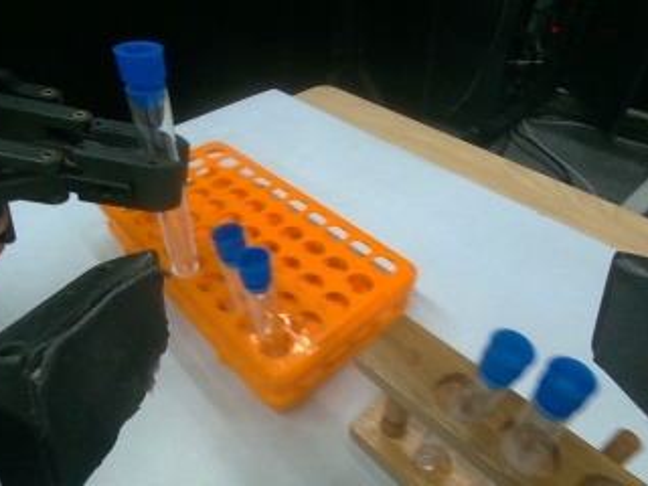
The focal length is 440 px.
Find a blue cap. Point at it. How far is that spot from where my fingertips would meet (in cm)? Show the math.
Where the fingertips would meet: pixel (368, 268), depth: about 11.2 cm
Blue cap: pixel (509, 355), depth: about 15.1 cm
Ahead = object depth - fingertip depth = 15.1 - 11.2 = 3.9 cm
Right of the fingertips: about 5.2 cm
Down from the fingertips: about 3.2 cm
Straight-line distance = sqrt(ahead^2 + right^2 + down^2) = sqrt(3.9^2 + 5.2^2 + 3.2^2) = 7.2 cm
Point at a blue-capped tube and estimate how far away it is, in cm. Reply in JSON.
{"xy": [254, 260], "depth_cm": 20.6}
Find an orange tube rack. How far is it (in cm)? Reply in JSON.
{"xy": [345, 280], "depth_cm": 28.2}
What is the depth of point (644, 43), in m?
1.315
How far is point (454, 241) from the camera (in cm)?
38.0
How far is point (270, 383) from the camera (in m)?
0.233
